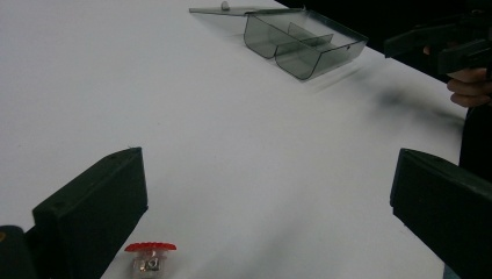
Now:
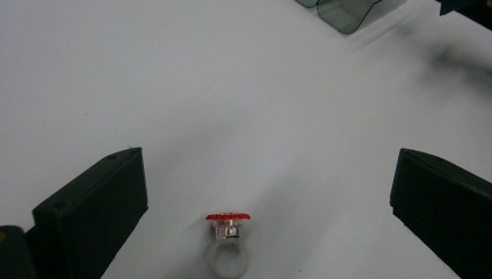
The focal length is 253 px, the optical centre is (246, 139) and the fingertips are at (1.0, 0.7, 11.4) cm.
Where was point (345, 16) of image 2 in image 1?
[302, 66]
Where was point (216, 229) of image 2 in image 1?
[135, 262]
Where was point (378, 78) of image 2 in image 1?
[334, 116]
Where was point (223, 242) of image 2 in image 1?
[141, 276]
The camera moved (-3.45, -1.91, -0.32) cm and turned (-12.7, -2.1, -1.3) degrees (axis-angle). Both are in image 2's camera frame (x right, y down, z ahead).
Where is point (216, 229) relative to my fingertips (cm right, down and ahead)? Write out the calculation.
Match in image 1: (135, 262)
Lens distortion: small
With the camera's turn undone = (135, 262) rotated by (12.7, 2.1, 1.3) degrees = (152, 195)
Disparity in x = 152 − 216 = -64 px
Pixels from centre = 152 − 246 = -94 px
Depth = (focal length × move right − pixels from centre × move ahead) ÷ disparity = (253 × (-3.45) − (-94) × (-0.32)) ÷ (-64) = (-872.85 − 30.08) ÷ (-64) = -902.93 ÷ (-64) = 14.1 cm
Right of the camera = (x − centre x) × depth ÷ focal length = (216 − 246) × 14.1 ÷ 253 = -1.7 cm
Down from the camera = (y − centre y) × depth ÷ focal length = (229 − 139) × 14.1 ÷ 253 = 5.0 cm
From the fingertips = (right, down, depth) − fingertips = (-1.7, 5.0, 14.1) − (1.0, 0.7, 11.4) = (-2.7, 4.3, 2.7) cm
Between the fingers? no
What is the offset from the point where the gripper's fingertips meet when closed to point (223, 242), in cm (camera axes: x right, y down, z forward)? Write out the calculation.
Match in image 1: (141, 276)
Lens distortion: small
With the camera's turn undone = (141, 276) rotated by (12.7, 2.1, 1.3) degrees = (158, 207)
Disparity in x = 158 − 223 = -65 px
Pixels from centre = 158 − 246 = -88 px
Depth = (focal length × move right − pixels from centre × move ahead) ÷ disparity = (253 × (-3.45) − (-88) × (-0.32)) ÷ (-65) = (-872.85 − 28.16) ÷ (-65) = -901.01 ÷ (-65) = 13.9 cm
Right of the camera = (x − centre x) × depth ÷ focal length = (223 − 246) × 13.9 ÷ 253 = -1.3 cm
Down from the camera = (y − centre y) × depth ÷ focal length = (242 − 139) × 13.9 ÷ 253 = 5.7 cm
From the fingertips = (right, down, depth) − fingertips = (-1.3, 5.7, 13.9) − (1.0, 0.7, 11.4) = (-2.3, 5.0, 2.5) cm
Between the fingers? no
